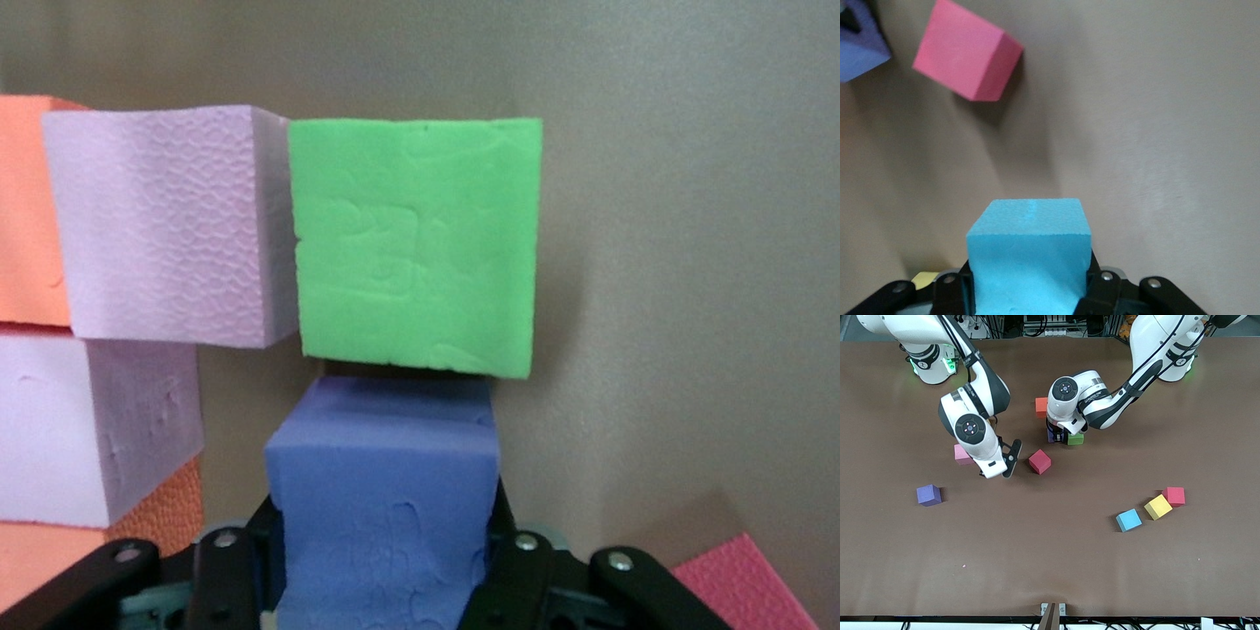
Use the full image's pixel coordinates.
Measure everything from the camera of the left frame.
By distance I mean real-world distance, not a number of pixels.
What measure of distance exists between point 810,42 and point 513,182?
11.1cm

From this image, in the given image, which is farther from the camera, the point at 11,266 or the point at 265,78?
the point at 265,78

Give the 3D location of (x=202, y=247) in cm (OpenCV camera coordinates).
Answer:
(-5.5, -1.8, 12.7)

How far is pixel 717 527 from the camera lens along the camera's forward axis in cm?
18.4

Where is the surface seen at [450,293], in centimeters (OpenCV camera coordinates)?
(0.6, -0.7, 12.1)

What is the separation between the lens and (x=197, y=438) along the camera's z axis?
0.679 feet

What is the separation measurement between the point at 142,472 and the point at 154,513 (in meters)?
0.024

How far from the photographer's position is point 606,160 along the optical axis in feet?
0.538

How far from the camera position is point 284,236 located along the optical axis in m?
0.135

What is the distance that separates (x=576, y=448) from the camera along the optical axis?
187mm

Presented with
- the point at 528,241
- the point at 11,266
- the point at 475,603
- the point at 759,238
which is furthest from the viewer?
the point at 759,238

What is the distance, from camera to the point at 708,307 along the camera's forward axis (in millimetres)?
168

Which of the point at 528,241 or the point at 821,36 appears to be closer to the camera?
the point at 528,241

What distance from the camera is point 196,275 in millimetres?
129

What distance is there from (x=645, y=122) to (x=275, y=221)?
0.386 feet

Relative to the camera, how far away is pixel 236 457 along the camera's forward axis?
213 millimetres

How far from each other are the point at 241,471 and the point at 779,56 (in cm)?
24.1

